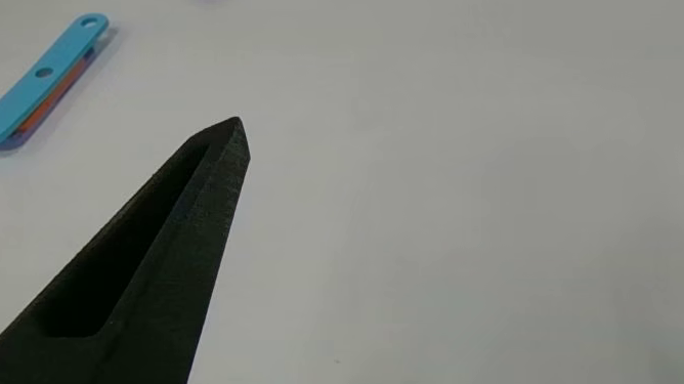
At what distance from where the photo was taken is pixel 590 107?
33.6 centimetres

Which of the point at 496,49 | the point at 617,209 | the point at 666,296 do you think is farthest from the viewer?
the point at 496,49

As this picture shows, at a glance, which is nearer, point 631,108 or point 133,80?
point 631,108

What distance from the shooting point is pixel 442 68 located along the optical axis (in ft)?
1.23

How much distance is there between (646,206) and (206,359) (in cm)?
19.6

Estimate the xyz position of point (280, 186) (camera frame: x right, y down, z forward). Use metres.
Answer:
(-0.027, -0.003, 0.325)

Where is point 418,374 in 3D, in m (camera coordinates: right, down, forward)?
(0.029, 0.067, 0.248)

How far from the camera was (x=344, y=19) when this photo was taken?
0.42 m

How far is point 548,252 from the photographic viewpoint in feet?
0.91

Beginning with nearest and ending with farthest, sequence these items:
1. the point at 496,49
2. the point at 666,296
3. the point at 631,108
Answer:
the point at 666,296, the point at 631,108, the point at 496,49

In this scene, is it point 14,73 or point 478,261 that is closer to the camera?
point 478,261

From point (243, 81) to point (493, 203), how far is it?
6.50 inches

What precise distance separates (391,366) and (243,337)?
6.0 centimetres

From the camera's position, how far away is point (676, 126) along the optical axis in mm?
317

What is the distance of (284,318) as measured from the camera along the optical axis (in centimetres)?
27.4

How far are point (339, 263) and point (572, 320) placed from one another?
0.326ft

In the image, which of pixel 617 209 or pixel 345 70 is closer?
pixel 617 209

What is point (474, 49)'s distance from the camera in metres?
0.38

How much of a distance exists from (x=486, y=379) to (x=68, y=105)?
0.28 m

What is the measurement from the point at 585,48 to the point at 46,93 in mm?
300

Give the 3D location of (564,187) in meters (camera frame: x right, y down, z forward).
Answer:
(0.104, -0.002, 0.300)

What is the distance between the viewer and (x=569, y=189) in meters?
0.30

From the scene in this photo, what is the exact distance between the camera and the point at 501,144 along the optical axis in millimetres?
325
